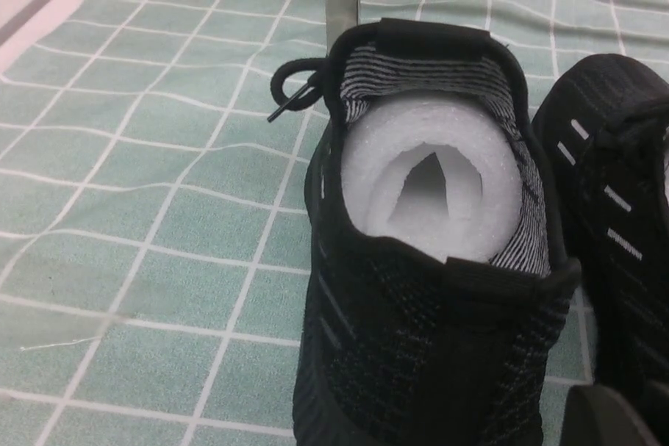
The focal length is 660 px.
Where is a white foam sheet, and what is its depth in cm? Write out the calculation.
Location: (429, 173)
Endpoints: (345, 141), (520, 204)
Apparent size = √((520 − 345)² + (204 − 141)²) = 186 px
Real size ≈ 6.7 cm
Distance from the camera = focal length × real size / apparent size = 660 × 6.7 / 186 = 23.8 cm
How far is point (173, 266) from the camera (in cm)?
30.3
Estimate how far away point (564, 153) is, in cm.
29.8
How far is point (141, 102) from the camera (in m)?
0.393
